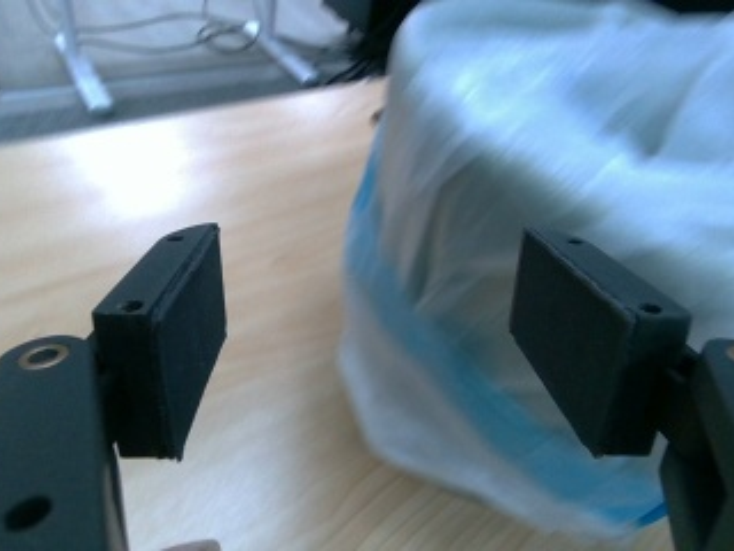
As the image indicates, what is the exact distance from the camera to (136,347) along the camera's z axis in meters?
0.072

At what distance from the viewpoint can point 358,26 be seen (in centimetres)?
188.0

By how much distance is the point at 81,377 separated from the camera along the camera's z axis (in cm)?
6.6

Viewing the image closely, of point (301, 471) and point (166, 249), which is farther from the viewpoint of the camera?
point (301, 471)

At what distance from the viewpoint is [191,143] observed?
1.446 ft

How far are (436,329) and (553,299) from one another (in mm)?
89

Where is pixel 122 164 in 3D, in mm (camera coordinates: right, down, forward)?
(-203, -93, 403)

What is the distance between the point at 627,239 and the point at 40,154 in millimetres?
433

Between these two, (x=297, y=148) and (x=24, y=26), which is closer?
(x=297, y=148)

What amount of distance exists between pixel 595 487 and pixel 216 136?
409mm

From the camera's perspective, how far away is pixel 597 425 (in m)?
0.083

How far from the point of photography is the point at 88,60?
5.229 feet

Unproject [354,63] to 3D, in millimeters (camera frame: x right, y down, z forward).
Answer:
(-53, -856, 2003)

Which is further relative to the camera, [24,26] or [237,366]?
[24,26]

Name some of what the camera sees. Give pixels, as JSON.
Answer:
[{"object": "bag-covered bin", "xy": [602, 173]}]

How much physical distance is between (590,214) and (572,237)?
0.082 feet

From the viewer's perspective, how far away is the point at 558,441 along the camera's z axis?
175 millimetres

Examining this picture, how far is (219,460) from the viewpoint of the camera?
0.258 metres
